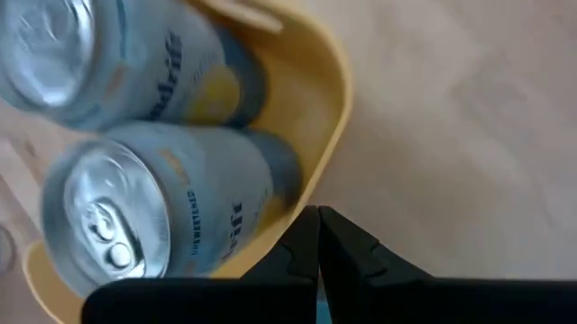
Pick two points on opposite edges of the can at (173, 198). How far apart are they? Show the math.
Actual size ≈ 12.6 cm
Endpoints: (42, 221), (301, 176)
Size in the image = √((301 - 42)² + (221 - 176)²) = 263 px
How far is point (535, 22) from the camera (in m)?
0.150
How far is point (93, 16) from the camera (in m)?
0.088
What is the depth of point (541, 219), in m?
0.157
